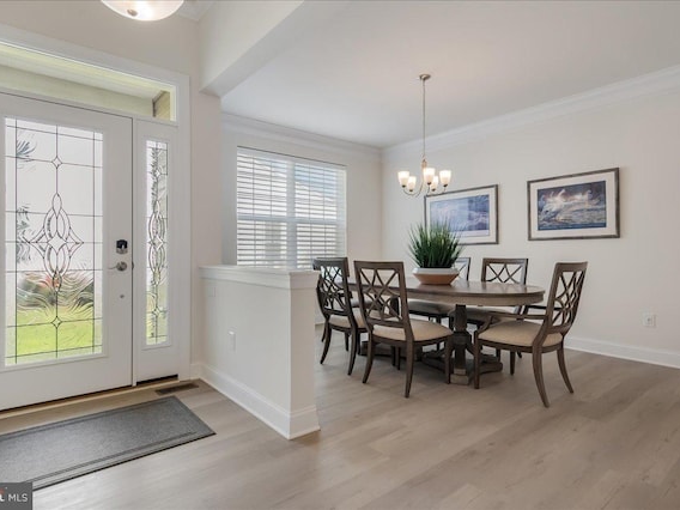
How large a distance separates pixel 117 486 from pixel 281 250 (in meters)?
3.70

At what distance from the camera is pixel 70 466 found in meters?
1.82

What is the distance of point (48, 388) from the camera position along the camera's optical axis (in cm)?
253

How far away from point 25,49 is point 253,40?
58.6 inches

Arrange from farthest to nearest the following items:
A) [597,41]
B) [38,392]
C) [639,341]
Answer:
[639,341] > [597,41] > [38,392]

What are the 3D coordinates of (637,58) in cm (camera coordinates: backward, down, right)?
(-330, -167, 252)

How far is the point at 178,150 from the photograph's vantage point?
3025 mm

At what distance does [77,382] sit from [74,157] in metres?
1.56

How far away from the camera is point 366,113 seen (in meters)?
4.56

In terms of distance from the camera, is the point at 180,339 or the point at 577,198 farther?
the point at 577,198

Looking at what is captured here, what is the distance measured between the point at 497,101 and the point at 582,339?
2.72 metres

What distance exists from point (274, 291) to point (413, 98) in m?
2.89

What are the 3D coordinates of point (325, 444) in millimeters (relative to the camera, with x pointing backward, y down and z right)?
(-2055, 1019, -81)

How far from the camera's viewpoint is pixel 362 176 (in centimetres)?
604

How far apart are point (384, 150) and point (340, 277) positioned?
139 inches

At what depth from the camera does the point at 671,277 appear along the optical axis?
3554 millimetres

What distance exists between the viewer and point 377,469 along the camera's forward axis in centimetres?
181

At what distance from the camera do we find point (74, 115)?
2603 mm

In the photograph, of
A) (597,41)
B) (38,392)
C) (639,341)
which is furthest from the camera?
(639,341)

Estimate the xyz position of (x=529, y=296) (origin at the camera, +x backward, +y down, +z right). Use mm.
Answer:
(-2698, 289, 1322)

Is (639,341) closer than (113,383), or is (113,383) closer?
(113,383)

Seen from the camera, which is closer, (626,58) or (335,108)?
(626,58)

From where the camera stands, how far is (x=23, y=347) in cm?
245
